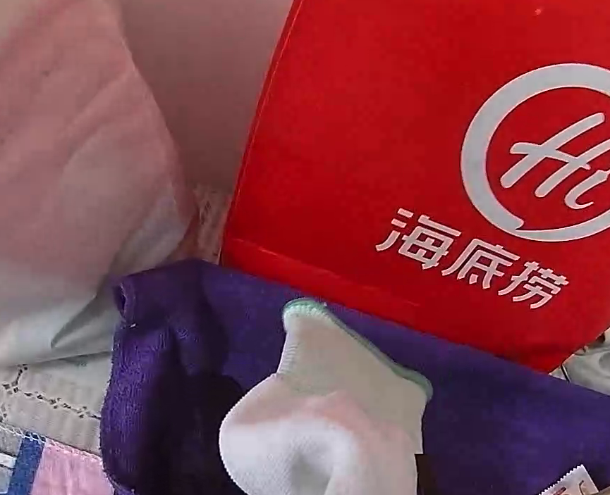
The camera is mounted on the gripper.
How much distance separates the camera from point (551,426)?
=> 9.2 in.
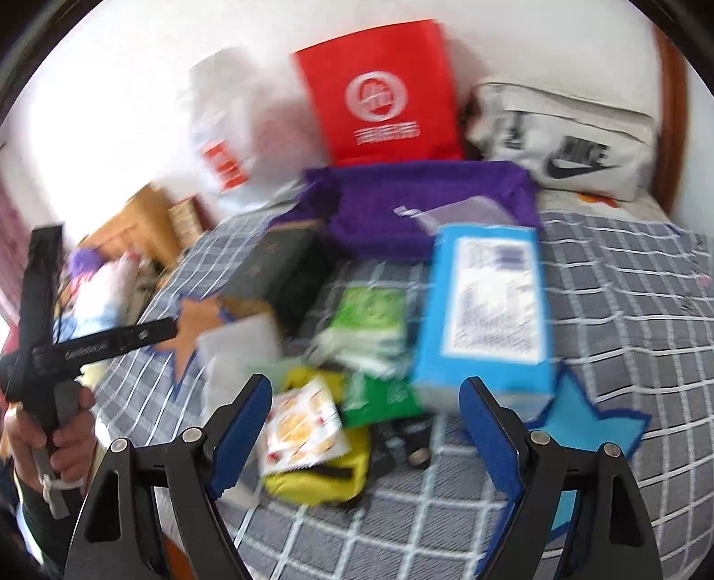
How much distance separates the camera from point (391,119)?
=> 15.0 in.
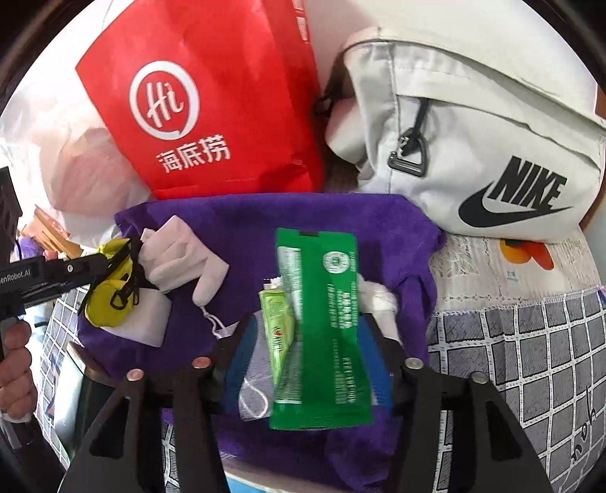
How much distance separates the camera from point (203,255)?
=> 8.2 in.
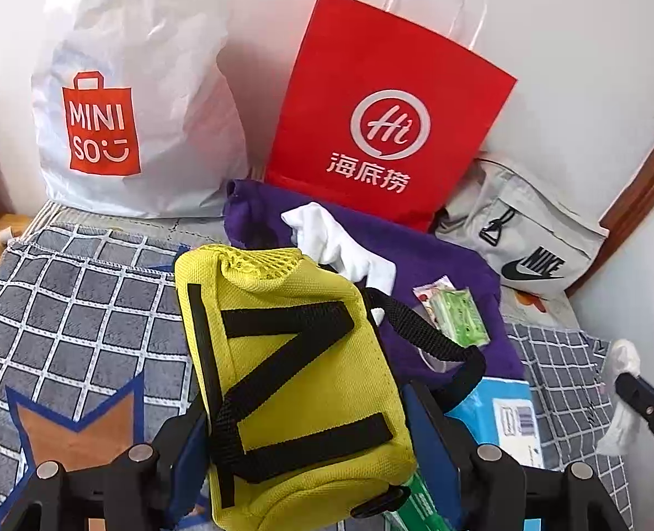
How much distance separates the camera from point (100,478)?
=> 2.2 in.
